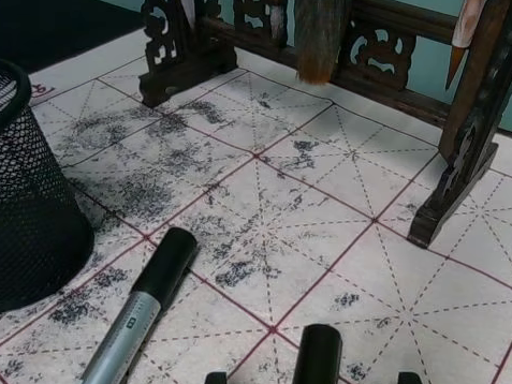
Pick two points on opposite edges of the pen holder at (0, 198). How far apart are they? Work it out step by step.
Real size ≈ 11.6 cm
Edges: (23, 71), (23, 307)
Size in pixels = 307 − 71 = 236 px
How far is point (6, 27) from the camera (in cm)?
45.1
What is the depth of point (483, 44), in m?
0.205
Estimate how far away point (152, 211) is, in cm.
26.8
